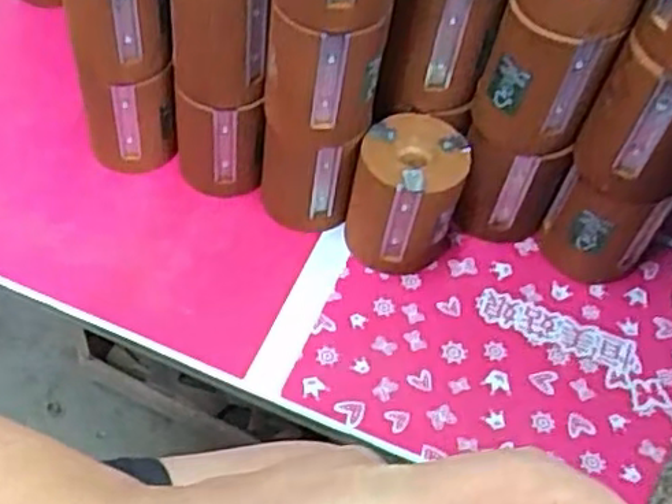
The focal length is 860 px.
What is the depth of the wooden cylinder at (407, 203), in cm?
67.3
